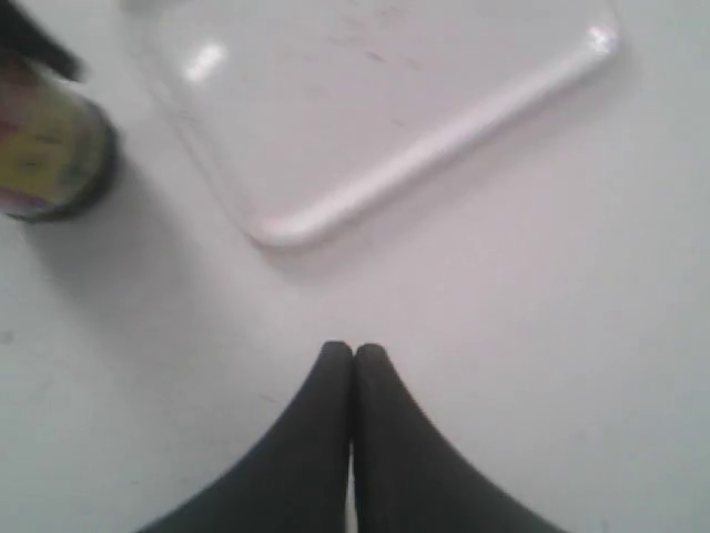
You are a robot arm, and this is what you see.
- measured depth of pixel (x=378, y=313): 29.1 cm.
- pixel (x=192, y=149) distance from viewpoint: 29.9 cm.
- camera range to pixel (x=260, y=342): 28.1 cm.
